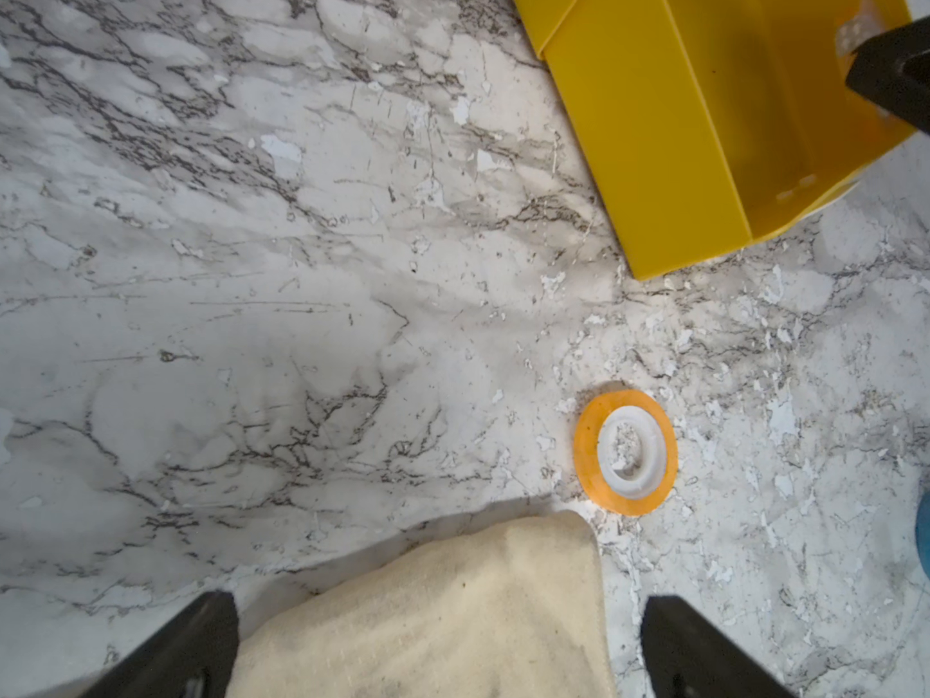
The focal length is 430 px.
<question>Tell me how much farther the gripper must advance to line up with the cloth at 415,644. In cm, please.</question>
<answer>Approximately 3.6 cm.</answer>
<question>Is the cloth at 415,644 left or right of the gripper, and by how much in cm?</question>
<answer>0.8 cm to the left.</answer>
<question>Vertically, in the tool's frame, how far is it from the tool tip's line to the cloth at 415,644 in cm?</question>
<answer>6.6 cm down.</answer>
